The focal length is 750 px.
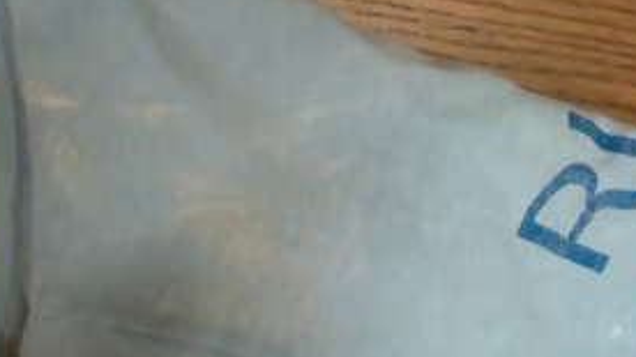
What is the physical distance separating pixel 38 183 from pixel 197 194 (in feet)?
0.152

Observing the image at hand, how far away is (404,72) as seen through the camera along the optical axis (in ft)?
0.733

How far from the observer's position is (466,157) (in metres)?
0.227

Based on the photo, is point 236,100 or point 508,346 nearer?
point 236,100

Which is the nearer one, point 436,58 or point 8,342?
point 8,342

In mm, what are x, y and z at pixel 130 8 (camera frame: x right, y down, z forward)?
(-53, -48, 206)

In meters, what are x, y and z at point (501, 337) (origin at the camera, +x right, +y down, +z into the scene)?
(0.052, 0.047, 0.235)

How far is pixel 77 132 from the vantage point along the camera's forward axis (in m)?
0.207

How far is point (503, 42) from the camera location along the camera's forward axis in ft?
0.764

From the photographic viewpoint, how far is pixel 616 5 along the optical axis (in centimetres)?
23.9

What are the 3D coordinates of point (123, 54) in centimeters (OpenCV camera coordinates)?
(-5.5, -3.5, 20.6)

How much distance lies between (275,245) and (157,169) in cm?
4.1

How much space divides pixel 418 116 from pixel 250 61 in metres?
0.050

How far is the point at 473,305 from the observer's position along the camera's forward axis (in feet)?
0.760

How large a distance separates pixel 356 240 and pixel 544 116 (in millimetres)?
65

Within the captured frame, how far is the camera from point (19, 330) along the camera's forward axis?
0.687 ft

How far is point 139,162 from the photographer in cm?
21.1

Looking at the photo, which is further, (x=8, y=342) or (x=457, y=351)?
(x=457, y=351)

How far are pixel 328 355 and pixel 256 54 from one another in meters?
0.089

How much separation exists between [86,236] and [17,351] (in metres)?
0.041

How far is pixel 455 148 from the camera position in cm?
22.6
